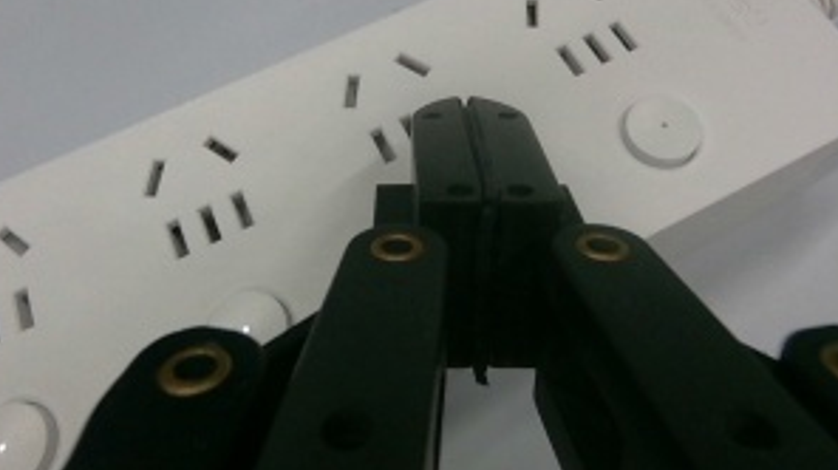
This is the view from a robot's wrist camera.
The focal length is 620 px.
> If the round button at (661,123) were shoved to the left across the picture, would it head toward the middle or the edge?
the middle
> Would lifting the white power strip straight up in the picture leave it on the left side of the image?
no
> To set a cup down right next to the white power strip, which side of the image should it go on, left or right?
right
